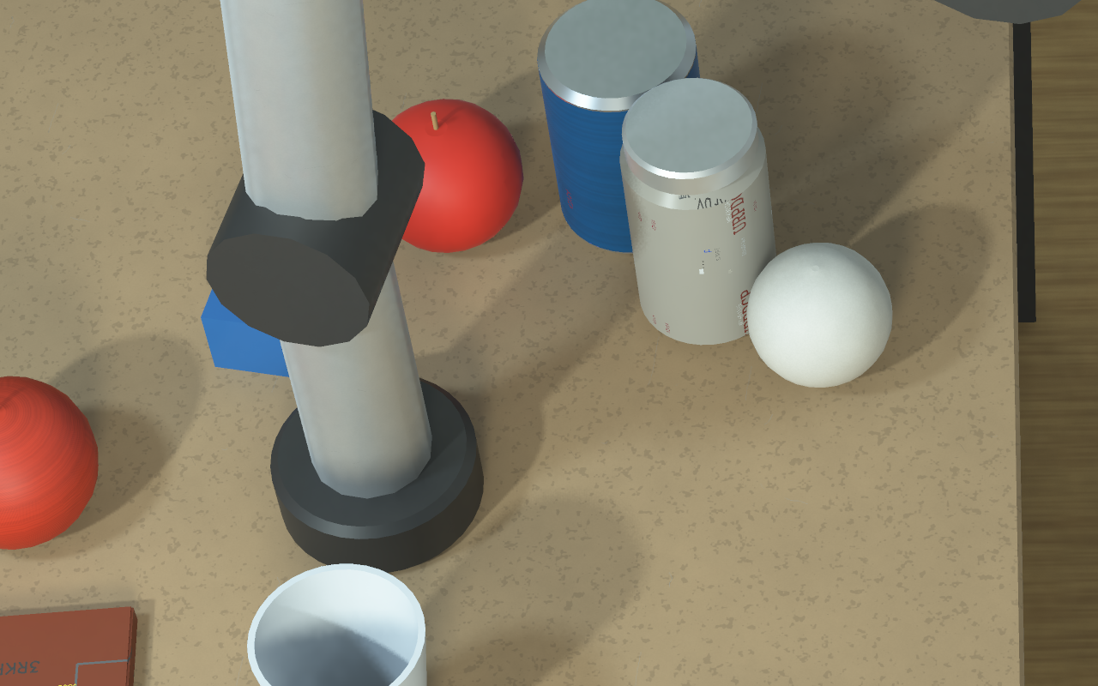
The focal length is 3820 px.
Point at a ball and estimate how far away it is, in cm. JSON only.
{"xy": [819, 315], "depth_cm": 171.7}
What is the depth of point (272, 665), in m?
1.618
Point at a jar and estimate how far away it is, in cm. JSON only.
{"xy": [696, 207], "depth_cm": 170.6}
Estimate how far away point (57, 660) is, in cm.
170.4
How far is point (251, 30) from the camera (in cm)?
147.5
